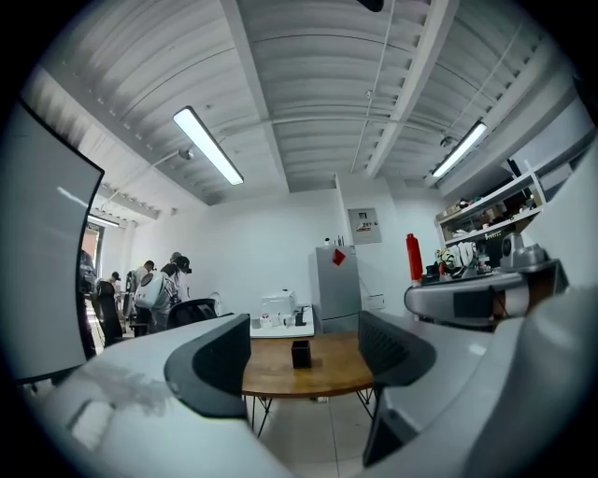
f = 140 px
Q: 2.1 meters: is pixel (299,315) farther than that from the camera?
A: No.
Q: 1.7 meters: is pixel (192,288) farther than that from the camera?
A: Yes.
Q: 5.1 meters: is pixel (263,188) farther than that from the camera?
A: No.
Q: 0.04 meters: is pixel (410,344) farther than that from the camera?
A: Yes.
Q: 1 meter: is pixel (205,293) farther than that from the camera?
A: Yes.
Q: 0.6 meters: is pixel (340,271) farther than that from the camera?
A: Yes.
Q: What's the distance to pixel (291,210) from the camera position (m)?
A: 2.32
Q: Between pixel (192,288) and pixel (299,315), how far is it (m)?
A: 2.22
